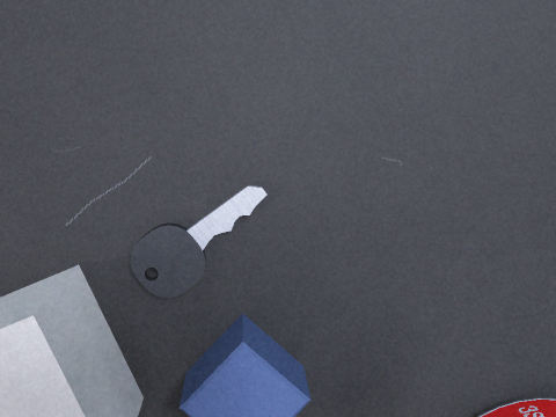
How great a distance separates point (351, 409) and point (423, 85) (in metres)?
0.103

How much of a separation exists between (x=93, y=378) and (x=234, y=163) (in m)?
0.071

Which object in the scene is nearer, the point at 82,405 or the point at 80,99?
the point at 82,405

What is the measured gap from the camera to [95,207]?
0.672 feet

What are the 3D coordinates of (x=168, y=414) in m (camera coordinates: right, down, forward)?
(-0.034, 0.064, 0.217)

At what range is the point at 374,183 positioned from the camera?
20.8 cm

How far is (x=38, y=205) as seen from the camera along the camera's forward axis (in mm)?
204

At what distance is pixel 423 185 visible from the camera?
0.209m

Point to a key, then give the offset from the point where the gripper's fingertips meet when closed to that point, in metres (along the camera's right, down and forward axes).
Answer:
[187, 246], offset (-0.029, -0.015, 0.110)

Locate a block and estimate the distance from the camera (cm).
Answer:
(30, 357), 16.4 cm

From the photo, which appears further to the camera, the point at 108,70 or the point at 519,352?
the point at 519,352

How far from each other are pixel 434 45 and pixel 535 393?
11.5 cm

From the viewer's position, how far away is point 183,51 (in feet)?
0.650

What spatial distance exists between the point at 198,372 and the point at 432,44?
0.382ft

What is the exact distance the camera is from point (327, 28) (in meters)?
0.199

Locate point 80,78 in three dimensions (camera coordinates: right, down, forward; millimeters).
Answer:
(-55, -37, 198)

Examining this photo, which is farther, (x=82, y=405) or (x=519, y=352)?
(x=519, y=352)

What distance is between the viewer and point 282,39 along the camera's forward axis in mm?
199

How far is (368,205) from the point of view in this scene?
0.209 m

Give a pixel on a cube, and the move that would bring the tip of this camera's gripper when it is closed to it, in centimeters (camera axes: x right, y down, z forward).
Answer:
[244, 378], offset (-1.1, 2.0, 9.5)
